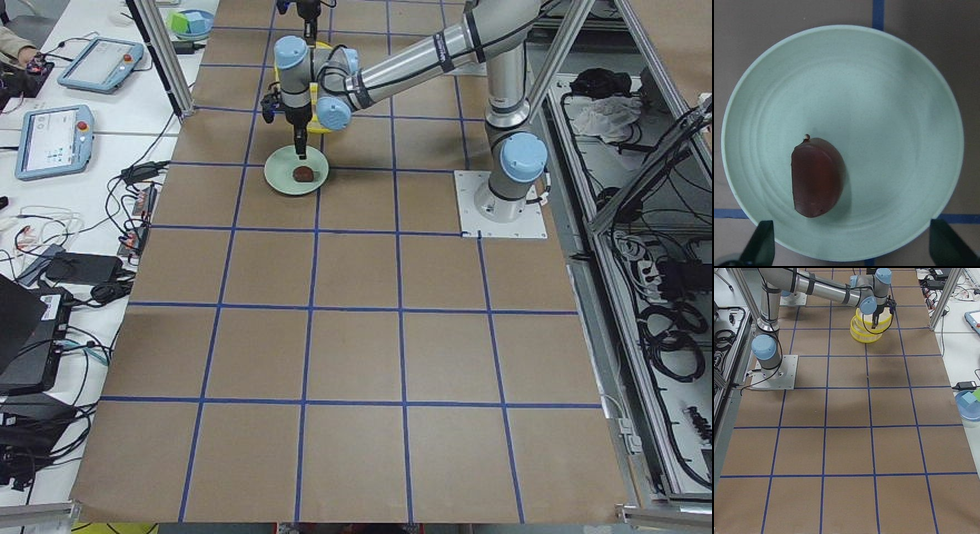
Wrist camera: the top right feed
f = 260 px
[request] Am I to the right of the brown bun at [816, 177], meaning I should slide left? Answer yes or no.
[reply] yes
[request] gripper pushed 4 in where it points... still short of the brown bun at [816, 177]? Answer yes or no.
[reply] no
